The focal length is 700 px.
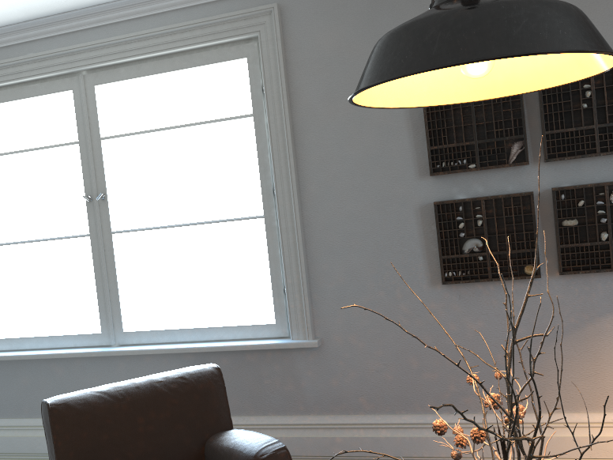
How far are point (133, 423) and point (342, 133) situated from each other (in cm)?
176

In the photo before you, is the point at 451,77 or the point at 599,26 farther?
the point at 599,26

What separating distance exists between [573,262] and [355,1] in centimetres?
168

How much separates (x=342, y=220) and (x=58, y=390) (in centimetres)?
209

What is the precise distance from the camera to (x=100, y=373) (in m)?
4.17

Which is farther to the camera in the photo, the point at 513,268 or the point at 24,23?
the point at 24,23

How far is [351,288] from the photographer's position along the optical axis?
369cm

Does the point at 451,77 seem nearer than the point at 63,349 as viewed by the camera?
Yes

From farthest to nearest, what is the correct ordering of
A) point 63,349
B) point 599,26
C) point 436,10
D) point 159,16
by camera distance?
point 63,349 > point 159,16 > point 599,26 > point 436,10

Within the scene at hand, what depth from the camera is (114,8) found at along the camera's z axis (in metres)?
3.95

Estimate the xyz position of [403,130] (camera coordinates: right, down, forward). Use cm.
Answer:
(49, -50, 357)

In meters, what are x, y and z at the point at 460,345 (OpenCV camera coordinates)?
(0.78, 0.58, 3.54)

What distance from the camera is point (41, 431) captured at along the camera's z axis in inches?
169

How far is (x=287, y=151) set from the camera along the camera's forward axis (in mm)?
3725

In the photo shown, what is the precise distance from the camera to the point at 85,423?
9.40 feet

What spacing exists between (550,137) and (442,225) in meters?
0.65

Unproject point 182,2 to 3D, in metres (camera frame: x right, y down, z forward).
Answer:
(-0.68, -1.25, 3.86)

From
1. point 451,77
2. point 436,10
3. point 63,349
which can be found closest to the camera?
point 436,10

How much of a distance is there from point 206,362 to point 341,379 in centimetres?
79

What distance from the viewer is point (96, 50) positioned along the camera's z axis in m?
4.03

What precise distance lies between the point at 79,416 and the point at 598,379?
239 cm

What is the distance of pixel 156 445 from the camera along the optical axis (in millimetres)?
2984

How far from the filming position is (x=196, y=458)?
3.07 metres
